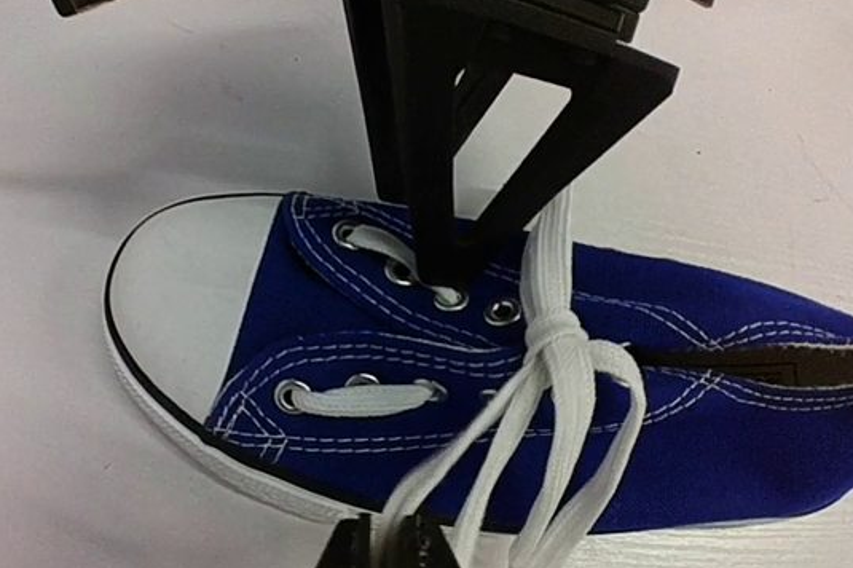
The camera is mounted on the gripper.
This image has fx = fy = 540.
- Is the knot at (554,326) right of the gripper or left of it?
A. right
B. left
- A
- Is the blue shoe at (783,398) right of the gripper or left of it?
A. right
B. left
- A
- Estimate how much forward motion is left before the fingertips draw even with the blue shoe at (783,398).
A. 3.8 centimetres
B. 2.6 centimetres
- B
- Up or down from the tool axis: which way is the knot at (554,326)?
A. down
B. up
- B
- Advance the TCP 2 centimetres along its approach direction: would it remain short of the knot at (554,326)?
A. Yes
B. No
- A
